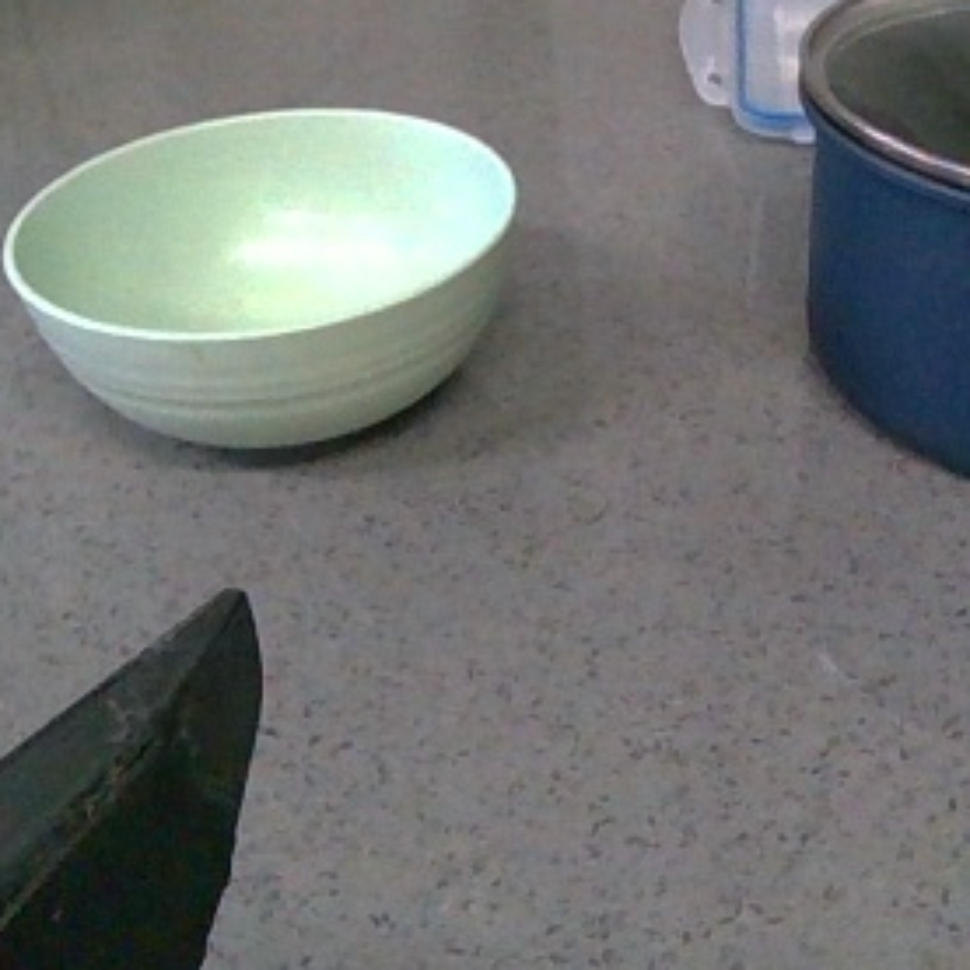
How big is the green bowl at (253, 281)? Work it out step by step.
True size ≈ 12.1 cm
Edge pixels: (8, 278), (502, 278)
Apparent size = 502 − 8 = 494 px
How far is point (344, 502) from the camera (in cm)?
35.2
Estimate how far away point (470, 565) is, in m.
0.332
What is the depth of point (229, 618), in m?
0.095
